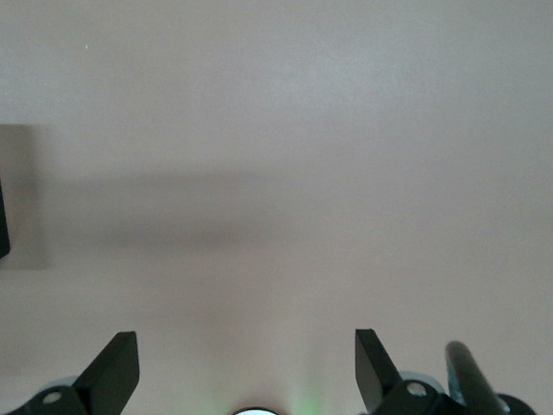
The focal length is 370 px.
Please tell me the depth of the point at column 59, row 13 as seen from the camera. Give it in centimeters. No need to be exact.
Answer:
55 cm
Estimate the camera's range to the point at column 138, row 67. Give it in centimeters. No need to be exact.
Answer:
57 cm
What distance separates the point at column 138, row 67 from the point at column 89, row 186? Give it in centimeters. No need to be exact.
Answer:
21 cm
